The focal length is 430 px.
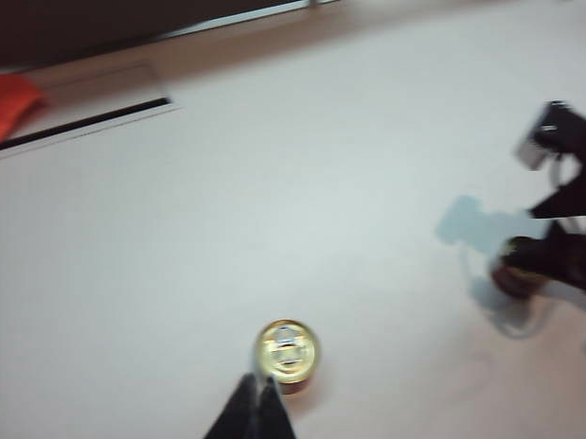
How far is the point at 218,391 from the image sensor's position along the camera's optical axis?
376 mm

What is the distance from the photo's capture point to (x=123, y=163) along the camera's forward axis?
1.711ft

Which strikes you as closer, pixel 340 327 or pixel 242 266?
pixel 340 327

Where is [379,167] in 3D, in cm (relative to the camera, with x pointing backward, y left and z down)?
(-54.6, -11.0, -6.6)

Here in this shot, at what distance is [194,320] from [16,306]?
0.546ft

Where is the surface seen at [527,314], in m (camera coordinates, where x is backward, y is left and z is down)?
(-0.437, -0.240, 0.097)

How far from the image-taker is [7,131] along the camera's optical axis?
1.733ft

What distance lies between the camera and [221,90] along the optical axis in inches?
24.16

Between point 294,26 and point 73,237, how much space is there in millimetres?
494

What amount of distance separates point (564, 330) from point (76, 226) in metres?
0.516

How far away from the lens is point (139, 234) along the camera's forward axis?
46.5cm

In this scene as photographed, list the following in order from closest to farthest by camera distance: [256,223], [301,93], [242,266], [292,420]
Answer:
[292,420], [242,266], [256,223], [301,93]

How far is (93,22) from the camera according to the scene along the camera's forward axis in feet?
1.917

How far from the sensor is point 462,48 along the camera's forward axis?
721 mm

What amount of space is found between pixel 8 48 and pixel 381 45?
53.7 cm

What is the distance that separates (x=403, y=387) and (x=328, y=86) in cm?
43.2

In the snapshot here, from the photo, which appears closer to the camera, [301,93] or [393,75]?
[301,93]

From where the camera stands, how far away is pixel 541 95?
26.01 inches

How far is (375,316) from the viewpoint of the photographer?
42.5 cm

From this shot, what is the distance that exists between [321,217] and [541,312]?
0.249 metres

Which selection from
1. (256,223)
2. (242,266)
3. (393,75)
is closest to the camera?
(242,266)

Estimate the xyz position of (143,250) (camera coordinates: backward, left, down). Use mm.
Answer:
(-454, 156, 32)

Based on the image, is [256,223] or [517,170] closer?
[256,223]
